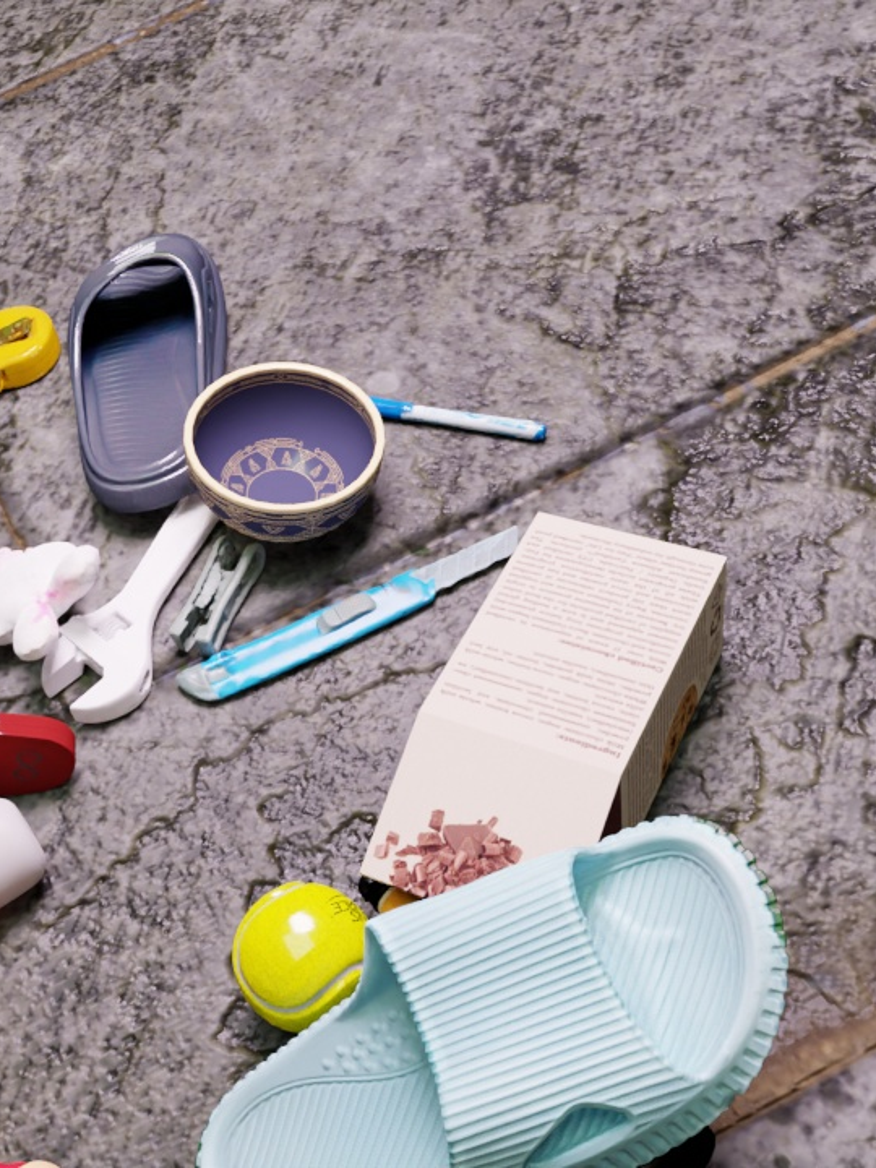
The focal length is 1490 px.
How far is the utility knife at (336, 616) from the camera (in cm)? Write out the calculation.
Opposite edges: (183, 693), (517, 547)
Real span across the line of sight ≈ 19.9 cm
Span in pixels = √((517 - 183)² + (693 - 547)²) = 365 px
Depth = focal length · real span / span in pixels = 1490 · 19.9 / 365 = 81.2 cm
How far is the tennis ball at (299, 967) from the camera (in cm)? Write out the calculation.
Opposite edges: (296, 881), (296, 1033)
Real span across the line of sight ≈ 6.8 cm
Span in pixels = 1033 - 881 = 152 px
Depth = focal length · real span / span in pixels = 1490 · 6.8 / 152 = 66.7 cm
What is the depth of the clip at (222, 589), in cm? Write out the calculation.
Opposite edges: (249, 541), (185, 654)
Real span across the line of sight ≈ 7.4 cm
Span in pixels = √((249 - 185)² + (654 - 541)²) = 130 px
Depth = focal length · real span / span in pixels = 1490 · 7.4 / 130 = 84.8 cm
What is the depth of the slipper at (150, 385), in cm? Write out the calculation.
Opposite edges: (150, 236), (150, 512)
Real span across the line of sight ≈ 17.6 cm
Span in pixels = 512 - 236 = 276 px
Depth = focal length · real span / span in pixels = 1490 · 17.6 / 276 = 95.0 cm
